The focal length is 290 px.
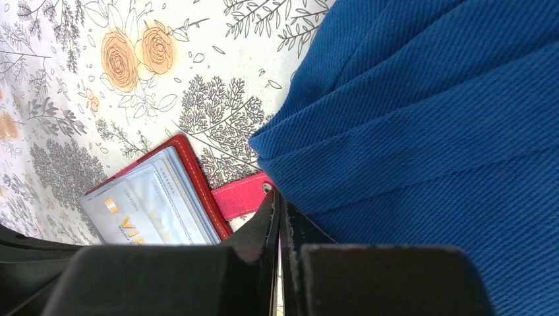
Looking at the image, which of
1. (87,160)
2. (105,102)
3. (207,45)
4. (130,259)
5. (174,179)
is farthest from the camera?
(87,160)

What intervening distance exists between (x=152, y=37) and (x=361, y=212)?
153mm

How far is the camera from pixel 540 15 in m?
0.07

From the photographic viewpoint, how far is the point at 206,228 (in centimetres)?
18.3

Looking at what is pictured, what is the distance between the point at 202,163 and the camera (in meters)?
0.18

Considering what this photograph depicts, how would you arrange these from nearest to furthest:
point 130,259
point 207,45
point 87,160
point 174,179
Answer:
point 130,259 → point 207,45 → point 174,179 → point 87,160

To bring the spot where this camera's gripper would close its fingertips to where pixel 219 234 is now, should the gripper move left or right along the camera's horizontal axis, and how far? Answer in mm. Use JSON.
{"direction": "left", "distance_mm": 39}

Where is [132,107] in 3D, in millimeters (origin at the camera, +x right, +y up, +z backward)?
(-103, 37, -195)

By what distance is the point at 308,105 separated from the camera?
3.99 inches

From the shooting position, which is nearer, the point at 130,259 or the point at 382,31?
the point at 130,259

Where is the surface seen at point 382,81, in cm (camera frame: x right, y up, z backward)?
(3.2, 2.5, -9.0)

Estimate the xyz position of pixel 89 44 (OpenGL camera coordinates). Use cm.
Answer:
(-13.5, 8.2, -19.8)

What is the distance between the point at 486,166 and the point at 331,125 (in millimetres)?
46

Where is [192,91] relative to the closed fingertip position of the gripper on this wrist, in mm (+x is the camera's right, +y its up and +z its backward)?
(-51, 58, -14)

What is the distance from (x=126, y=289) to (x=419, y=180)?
0.08 m

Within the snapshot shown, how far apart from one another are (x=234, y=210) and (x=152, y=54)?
0.348 feet

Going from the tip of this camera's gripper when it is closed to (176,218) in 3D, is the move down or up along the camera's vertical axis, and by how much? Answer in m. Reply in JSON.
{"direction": "down", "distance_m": 0.021}

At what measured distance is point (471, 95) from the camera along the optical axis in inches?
2.96

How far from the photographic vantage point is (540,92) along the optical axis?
6.8 cm

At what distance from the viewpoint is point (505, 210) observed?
7.7 centimetres

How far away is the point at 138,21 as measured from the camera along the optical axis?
168 mm

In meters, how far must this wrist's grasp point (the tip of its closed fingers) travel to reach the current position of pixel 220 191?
0.05

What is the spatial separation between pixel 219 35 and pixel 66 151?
22.2cm

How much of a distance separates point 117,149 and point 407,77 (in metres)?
0.21

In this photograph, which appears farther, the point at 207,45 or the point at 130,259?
the point at 207,45

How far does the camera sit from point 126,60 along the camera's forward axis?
0.604ft

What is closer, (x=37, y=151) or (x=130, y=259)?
(x=130, y=259)
